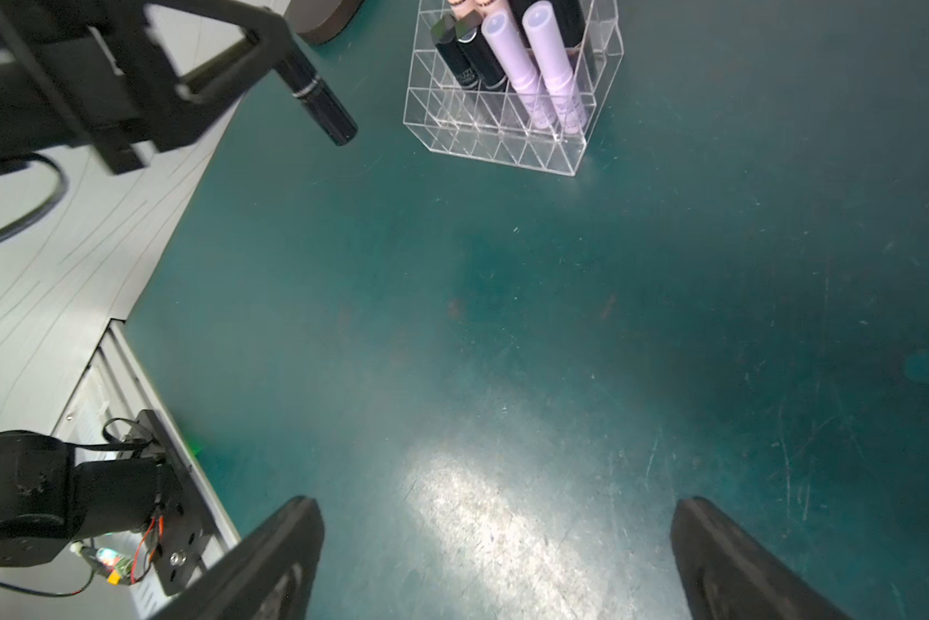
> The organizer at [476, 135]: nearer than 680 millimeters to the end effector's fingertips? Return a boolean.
true
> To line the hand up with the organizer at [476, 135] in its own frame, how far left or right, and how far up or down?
left by 14 millimeters, up by 71 millimeters
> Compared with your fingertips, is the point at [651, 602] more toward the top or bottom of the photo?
bottom
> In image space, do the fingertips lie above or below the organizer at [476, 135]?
below
